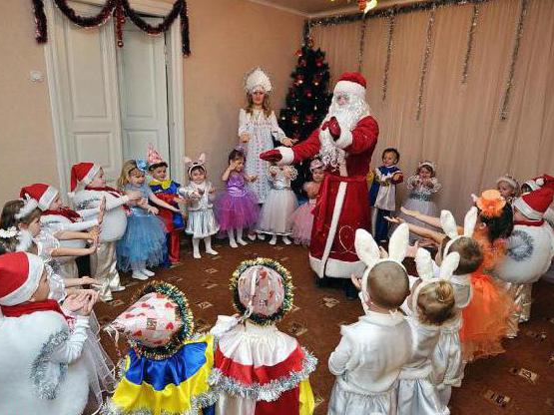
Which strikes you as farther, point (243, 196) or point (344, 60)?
point (344, 60)

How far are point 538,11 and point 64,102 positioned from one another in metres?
5.20

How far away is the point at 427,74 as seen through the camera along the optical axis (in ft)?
16.8

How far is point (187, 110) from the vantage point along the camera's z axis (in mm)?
5099

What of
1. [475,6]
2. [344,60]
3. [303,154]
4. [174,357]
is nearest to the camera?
[174,357]

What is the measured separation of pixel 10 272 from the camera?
1501mm

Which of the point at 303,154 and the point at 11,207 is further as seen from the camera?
the point at 303,154

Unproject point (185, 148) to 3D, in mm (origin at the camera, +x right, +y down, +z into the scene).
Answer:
(-1221, -790, 5169)

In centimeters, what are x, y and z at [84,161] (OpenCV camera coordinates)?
(-223, -54, 447)

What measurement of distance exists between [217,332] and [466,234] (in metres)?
1.50

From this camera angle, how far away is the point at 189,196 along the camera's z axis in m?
4.19

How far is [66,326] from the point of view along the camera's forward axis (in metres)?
1.66

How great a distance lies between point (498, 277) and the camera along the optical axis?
10.3ft

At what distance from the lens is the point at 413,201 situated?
495 centimetres

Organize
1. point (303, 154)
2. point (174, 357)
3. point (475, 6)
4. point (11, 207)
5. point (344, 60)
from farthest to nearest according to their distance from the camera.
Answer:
point (344, 60) → point (475, 6) → point (303, 154) → point (11, 207) → point (174, 357)

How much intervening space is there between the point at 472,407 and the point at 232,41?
494 centimetres

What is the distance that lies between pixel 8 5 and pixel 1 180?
5.33 ft

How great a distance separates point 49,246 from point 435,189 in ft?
13.7

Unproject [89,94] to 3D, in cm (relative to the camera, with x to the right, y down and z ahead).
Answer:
(-213, -128, 439)

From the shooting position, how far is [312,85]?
18.2ft

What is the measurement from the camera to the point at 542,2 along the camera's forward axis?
4.23m

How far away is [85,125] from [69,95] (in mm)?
348

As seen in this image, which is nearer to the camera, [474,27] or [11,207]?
[11,207]
